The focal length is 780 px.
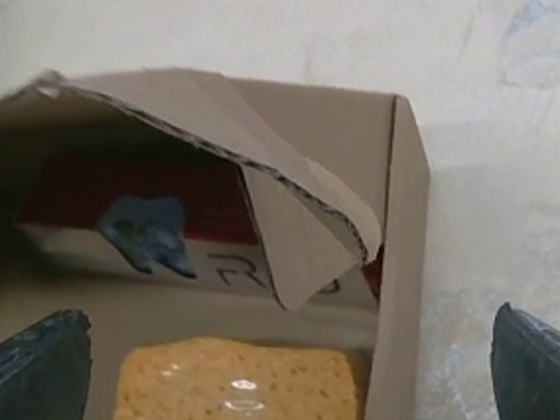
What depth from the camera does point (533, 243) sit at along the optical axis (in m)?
0.343

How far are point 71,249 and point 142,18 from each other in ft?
0.631

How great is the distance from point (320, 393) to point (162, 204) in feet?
0.385

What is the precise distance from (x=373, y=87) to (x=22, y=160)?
0.192 meters

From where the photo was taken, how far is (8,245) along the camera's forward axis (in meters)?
0.453

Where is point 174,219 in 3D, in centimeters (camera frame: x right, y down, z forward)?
(-4.8, 0.5, 35.4)

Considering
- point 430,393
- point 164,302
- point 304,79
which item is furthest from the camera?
point 304,79

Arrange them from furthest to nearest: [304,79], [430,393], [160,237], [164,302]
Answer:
[304,79] > [164,302] > [160,237] > [430,393]

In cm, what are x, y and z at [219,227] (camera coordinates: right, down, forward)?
(-2.6, 0.8, 34.4)

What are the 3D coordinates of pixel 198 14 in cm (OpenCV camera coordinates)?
(-5.2, -12.5, 50.3)

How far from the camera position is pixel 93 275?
0.420m

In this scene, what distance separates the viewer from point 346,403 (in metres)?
0.300

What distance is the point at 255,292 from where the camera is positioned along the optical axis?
1.224 feet

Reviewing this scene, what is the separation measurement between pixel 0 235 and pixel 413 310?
9.95 inches

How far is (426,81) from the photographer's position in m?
0.411

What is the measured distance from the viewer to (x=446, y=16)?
42.9 cm

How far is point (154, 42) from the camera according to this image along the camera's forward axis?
0.504 meters

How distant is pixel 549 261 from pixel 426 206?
2.42 inches

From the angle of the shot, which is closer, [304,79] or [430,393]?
[430,393]

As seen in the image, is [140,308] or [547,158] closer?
[547,158]

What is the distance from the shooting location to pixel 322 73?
1.439 feet

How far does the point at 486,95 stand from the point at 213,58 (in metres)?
0.171

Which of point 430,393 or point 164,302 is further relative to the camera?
point 164,302
